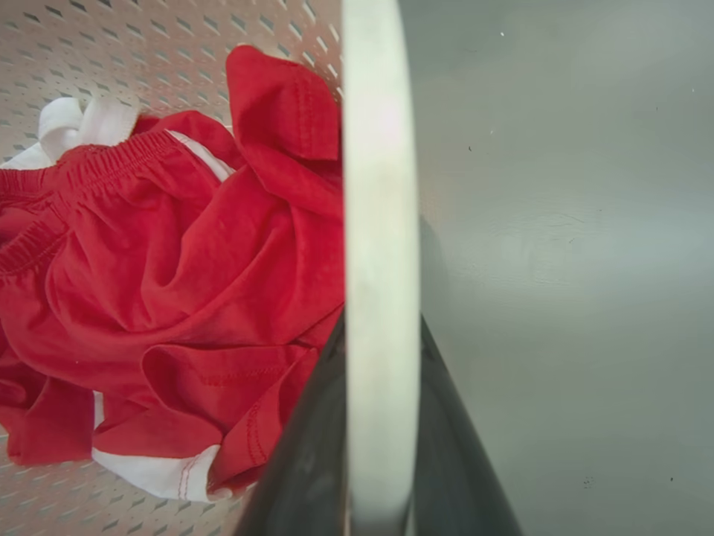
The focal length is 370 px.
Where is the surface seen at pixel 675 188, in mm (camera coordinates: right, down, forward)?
(159, -40, 169)

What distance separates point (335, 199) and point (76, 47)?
143 millimetres

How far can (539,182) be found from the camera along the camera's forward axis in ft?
0.615

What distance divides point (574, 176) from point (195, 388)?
0.689 ft

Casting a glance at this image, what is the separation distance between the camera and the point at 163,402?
0.542 ft

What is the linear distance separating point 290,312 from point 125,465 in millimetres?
105

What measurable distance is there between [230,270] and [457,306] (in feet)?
0.375

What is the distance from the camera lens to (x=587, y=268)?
179 mm

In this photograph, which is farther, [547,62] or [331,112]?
[547,62]

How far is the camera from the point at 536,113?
0.190 metres

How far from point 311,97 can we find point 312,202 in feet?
0.133

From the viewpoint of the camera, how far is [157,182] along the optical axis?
0.169 metres

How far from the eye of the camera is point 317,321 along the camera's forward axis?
166 mm

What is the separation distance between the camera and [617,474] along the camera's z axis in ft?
0.551

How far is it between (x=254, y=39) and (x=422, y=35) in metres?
0.093

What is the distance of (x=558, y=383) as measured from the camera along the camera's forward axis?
0.587 feet

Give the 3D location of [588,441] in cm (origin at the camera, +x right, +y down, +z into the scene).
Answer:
(12.0, 9.0, 17.3)

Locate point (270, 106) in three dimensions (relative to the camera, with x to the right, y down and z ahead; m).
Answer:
(-0.033, -0.063, 0.153)

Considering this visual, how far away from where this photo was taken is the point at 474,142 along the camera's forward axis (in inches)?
7.77
